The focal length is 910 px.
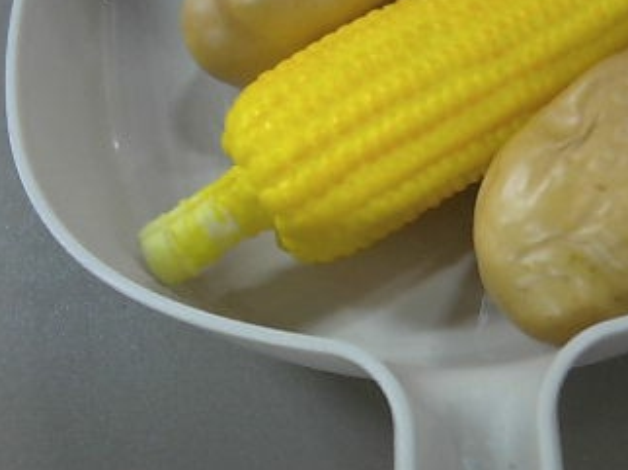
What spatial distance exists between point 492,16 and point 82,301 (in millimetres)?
158

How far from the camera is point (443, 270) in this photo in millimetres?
237

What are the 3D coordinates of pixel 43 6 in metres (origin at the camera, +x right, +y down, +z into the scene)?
(-0.071, -0.060, 0.258)

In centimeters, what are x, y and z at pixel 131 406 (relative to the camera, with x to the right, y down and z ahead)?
(-5.5, 5.2, 27.9)

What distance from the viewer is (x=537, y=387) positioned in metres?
0.16

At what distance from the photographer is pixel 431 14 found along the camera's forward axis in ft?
0.72

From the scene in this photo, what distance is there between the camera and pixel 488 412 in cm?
16.2

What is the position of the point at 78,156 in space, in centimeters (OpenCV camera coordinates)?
(-6.0, -2.0, 24.7)

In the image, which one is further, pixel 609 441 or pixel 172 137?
pixel 172 137

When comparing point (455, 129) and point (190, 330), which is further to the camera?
point (190, 330)

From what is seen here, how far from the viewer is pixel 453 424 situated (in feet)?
0.53

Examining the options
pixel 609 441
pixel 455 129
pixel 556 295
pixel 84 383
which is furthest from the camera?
pixel 84 383

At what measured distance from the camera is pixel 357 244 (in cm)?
22.5

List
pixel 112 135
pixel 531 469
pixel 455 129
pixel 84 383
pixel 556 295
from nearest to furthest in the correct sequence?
pixel 531 469 < pixel 556 295 < pixel 455 129 < pixel 112 135 < pixel 84 383

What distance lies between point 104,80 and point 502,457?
16.9cm

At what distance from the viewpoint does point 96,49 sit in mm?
274

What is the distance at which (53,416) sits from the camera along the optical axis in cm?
28.4

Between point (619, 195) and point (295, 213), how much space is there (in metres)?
0.08

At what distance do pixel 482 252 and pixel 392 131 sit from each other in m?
0.04

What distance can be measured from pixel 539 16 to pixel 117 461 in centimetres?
17.3

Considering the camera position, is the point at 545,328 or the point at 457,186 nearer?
the point at 545,328

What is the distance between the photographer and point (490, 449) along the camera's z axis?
159 millimetres

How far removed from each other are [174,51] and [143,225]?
0.06 meters
